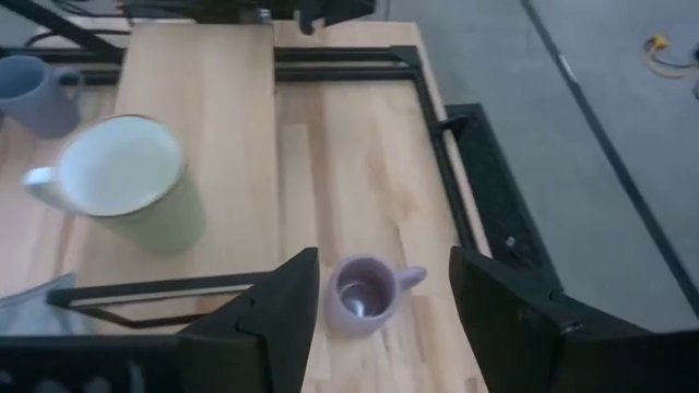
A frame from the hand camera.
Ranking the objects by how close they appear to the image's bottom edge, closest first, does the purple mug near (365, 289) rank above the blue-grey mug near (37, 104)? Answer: Yes.
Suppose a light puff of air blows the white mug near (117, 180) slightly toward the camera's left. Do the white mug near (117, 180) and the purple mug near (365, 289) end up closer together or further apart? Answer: Further apart.
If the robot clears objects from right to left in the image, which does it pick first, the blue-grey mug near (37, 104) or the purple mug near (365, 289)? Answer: The purple mug.
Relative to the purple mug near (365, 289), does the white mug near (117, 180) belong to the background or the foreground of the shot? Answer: The foreground.
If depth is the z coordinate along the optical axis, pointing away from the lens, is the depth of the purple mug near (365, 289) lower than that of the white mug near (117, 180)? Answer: No.
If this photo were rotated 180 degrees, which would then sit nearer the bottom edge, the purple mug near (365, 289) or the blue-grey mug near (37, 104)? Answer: The blue-grey mug.
